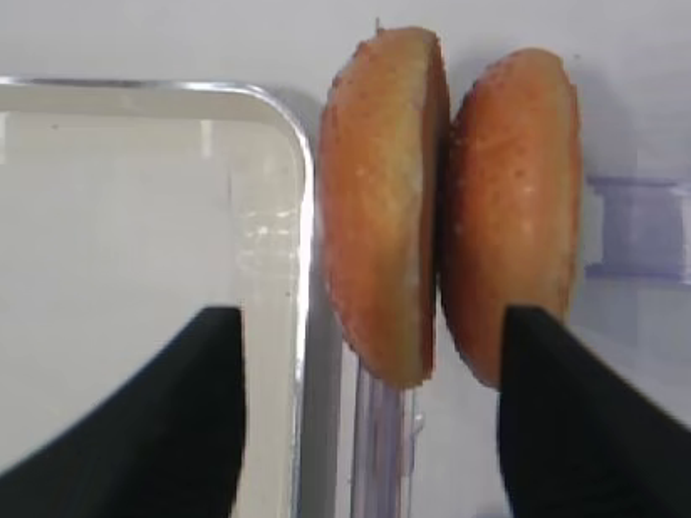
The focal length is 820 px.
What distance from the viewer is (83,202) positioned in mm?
311

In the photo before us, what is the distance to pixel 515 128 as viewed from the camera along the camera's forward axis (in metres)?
0.186

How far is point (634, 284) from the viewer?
0.270m

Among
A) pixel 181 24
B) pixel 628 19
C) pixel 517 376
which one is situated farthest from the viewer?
pixel 181 24

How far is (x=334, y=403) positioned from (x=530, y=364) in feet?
0.654

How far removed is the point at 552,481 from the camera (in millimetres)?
96

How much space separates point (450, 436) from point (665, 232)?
100 mm

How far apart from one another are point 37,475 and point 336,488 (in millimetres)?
230

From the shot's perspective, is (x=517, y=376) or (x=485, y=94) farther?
(x=485, y=94)

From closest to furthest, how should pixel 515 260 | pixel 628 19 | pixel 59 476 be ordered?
pixel 59 476
pixel 515 260
pixel 628 19

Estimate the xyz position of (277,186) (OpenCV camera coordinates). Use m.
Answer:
(-0.024, -0.026, 0.294)

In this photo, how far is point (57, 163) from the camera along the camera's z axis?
0.313 meters

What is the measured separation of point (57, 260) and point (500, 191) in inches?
7.66

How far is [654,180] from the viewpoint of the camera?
26.6 cm

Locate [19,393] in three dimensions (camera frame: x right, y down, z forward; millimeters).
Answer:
(-123, 50, 321)

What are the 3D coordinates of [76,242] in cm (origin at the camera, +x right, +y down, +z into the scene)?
(-10.1, -0.7, 31.3)

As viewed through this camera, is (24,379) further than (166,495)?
Yes

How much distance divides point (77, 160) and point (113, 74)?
3.5 centimetres

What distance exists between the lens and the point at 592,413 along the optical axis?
0.285 ft

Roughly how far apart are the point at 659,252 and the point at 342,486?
0.136 m

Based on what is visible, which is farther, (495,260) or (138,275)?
(138,275)

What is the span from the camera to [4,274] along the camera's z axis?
320 millimetres

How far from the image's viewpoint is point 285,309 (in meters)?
0.296
